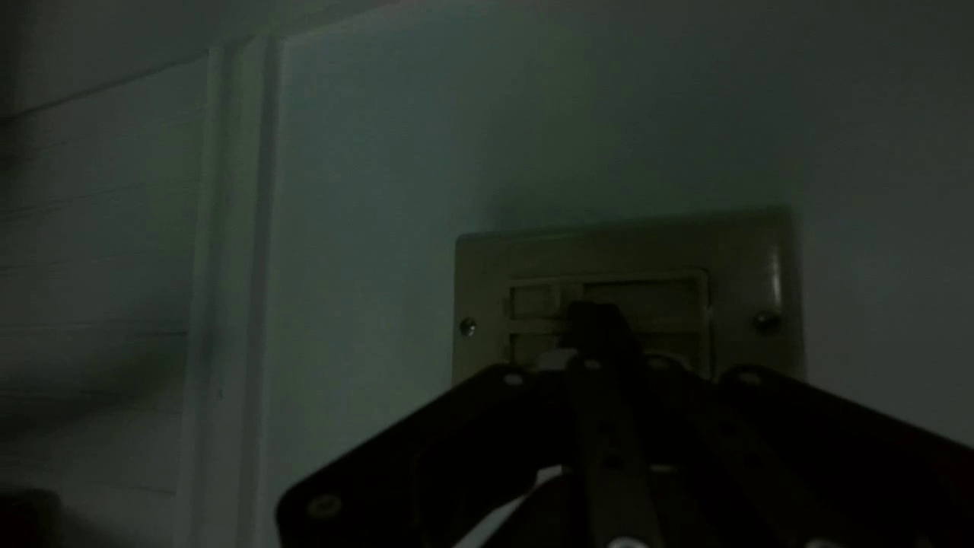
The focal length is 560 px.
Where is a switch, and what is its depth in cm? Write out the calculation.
Pixel: (517, 258)
Edge pixels: (454, 299), (800, 292)
Size in the image = sqrt((800 - 454)^2 + (299 - 292)^2) = 346 px
Physical size ≈ 11.0 cm
Depth = focal length * physical size / size in the image = 560 * 11.0 / 346 = 17.8 cm
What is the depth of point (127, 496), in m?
0.330
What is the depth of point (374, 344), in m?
0.270
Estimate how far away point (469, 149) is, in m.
0.260
